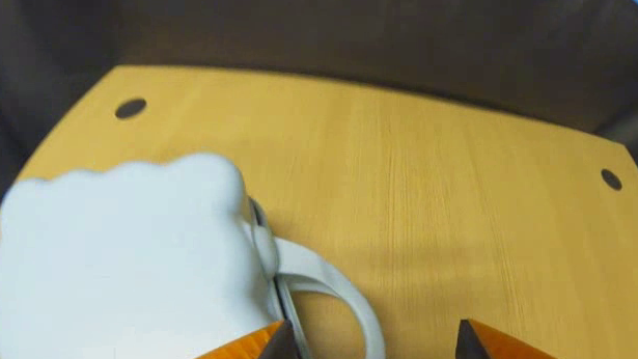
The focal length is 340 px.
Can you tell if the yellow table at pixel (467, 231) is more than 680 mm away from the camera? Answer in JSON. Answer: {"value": false}
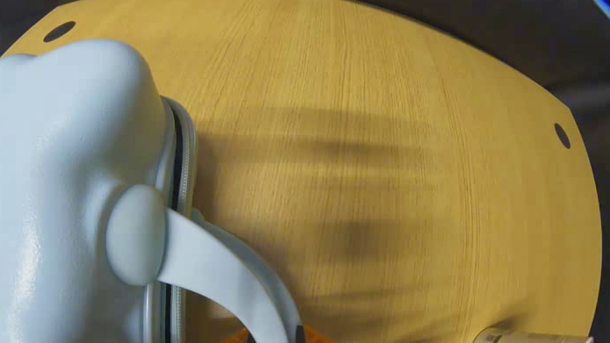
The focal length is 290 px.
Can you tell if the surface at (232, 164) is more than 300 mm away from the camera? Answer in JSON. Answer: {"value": false}
